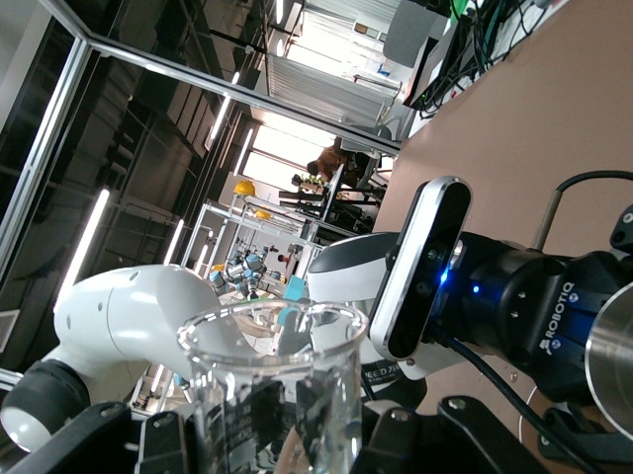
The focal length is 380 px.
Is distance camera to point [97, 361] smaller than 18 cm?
No
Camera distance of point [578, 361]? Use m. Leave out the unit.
0.151
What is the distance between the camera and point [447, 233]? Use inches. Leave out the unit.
6.6
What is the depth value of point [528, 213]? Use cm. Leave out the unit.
49.2
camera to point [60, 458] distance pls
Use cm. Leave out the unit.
8.4
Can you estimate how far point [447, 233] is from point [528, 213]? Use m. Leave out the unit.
0.390
